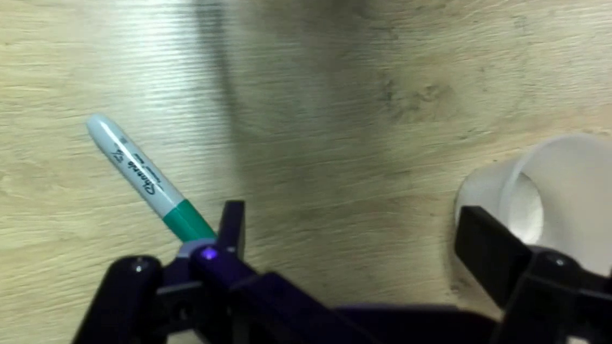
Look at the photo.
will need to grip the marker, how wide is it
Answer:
0.9 inches.
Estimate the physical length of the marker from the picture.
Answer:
4.7 inches.
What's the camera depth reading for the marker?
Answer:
11.6 inches.
